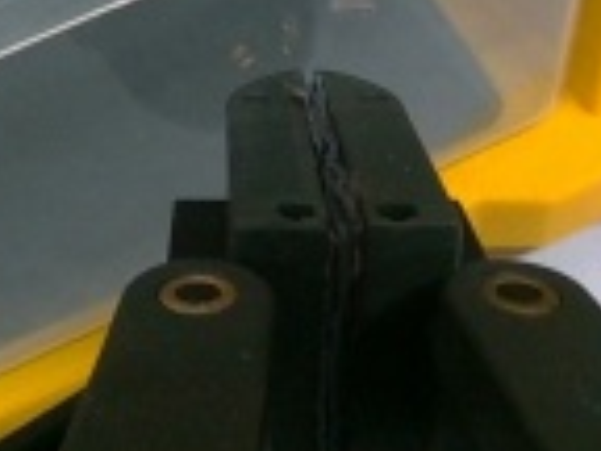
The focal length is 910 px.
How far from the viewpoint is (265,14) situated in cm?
9.5

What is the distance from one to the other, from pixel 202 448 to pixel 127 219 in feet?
0.138

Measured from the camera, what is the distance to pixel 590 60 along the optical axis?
5.13 inches

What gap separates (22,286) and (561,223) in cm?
8.1

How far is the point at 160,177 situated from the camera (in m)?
0.092

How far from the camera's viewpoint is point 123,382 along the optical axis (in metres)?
0.064

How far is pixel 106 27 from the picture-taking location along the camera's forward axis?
87mm

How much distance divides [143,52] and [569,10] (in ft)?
0.190

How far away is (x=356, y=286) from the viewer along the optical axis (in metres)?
0.080

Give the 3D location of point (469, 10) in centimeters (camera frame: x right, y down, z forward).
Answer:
(2.0, -2.6, 10.9)

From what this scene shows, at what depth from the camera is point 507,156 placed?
0.138 meters

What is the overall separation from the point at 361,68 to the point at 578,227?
6.8cm

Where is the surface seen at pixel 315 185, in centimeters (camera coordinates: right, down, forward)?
(0.1, -0.4, 8.5)

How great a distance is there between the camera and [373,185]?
8.4 cm

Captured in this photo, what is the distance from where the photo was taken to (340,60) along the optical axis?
90mm

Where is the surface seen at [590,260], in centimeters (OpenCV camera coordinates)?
(4.8, 0.5, 15.6)
